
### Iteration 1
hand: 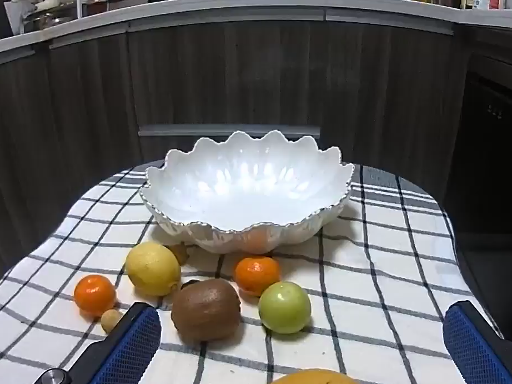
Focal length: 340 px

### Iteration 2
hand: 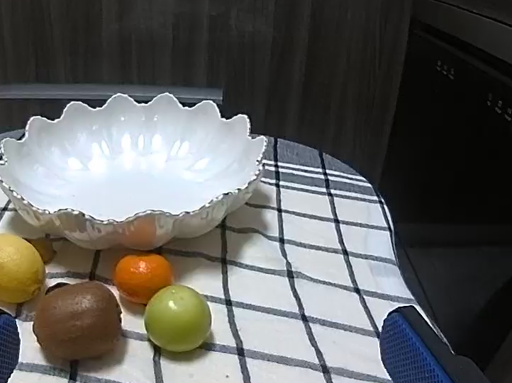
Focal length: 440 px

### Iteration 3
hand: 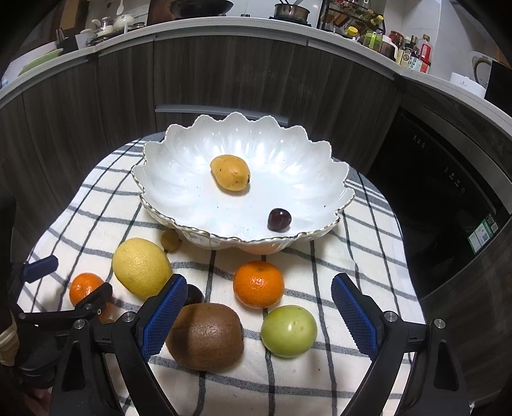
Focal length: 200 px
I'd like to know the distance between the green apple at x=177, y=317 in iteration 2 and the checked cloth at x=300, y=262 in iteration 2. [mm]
roughly 153 millimeters
